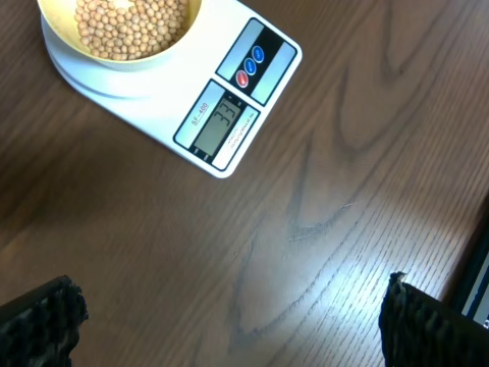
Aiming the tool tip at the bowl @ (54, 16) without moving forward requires 5.2 inches to the left and 3.0 inches up.
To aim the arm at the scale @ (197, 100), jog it 1.3 inches to the left and 0.3 inches up.
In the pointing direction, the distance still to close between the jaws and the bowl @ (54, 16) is 7.8 inches.
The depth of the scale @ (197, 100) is 11.7 inches.
